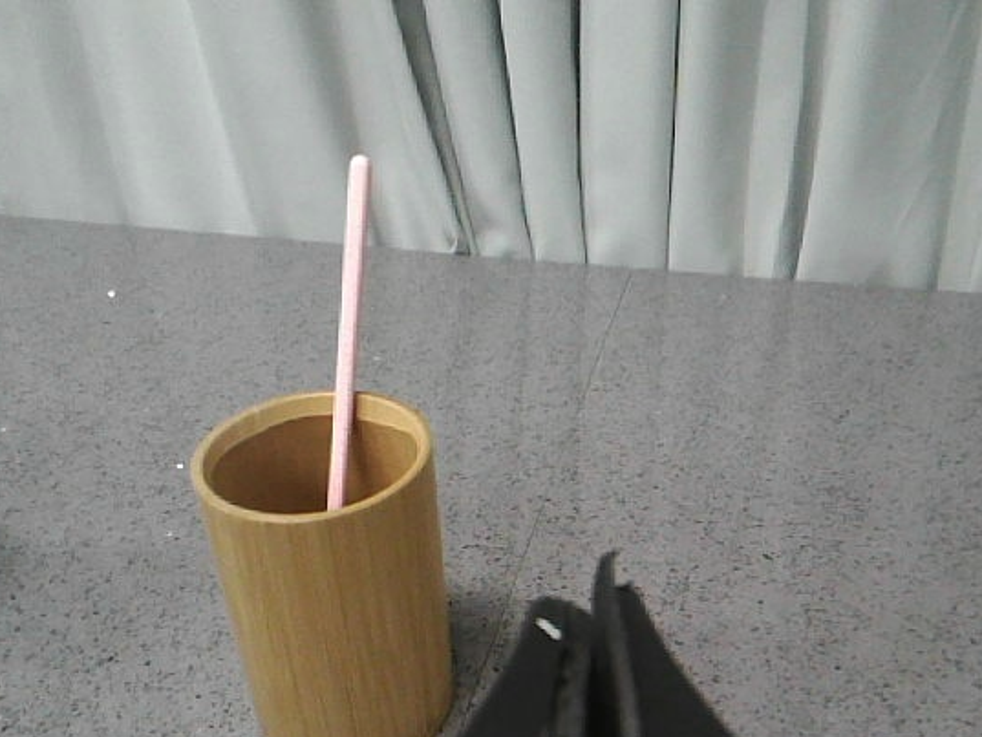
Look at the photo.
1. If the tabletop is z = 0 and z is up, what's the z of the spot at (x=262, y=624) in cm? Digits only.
8.1
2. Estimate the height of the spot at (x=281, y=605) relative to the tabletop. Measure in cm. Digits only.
9.2
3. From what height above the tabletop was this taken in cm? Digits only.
30.9
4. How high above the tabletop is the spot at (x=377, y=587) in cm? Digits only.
9.4
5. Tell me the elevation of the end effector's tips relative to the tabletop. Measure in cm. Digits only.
22.0
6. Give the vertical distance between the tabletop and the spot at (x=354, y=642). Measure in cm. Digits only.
7.2
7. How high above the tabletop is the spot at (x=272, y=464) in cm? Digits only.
10.7
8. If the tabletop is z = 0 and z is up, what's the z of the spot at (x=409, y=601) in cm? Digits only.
7.9
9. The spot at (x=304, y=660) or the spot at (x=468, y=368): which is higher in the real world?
spot at (x=304, y=660)
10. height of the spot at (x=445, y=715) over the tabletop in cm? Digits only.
0.0
